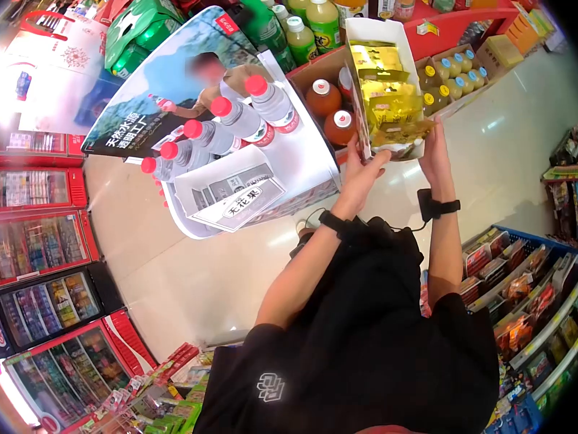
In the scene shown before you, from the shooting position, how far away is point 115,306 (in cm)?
197.5

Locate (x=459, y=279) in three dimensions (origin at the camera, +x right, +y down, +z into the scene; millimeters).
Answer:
(349, 128, 339)

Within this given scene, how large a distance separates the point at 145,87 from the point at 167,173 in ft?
0.82

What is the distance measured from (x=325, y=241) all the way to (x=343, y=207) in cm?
6.3

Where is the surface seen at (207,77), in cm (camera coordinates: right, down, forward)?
(-12.1, -21.4, 27.4)

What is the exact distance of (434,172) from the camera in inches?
13.79

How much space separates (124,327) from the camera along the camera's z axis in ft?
6.25

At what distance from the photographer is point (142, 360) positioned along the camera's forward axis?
1750mm

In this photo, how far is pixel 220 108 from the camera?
1.011ft

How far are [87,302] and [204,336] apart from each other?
1.57m

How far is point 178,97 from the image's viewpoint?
28.3 cm

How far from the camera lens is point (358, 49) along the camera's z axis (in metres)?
0.34

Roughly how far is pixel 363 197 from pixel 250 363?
30.8cm

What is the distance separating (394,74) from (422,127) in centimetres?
11.7

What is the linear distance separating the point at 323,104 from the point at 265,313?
45.7 centimetres

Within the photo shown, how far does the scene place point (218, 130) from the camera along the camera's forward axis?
0.41 meters

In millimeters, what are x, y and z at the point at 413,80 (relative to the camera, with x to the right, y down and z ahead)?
(227, -239, 292)

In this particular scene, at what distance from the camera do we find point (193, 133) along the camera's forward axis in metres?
0.33
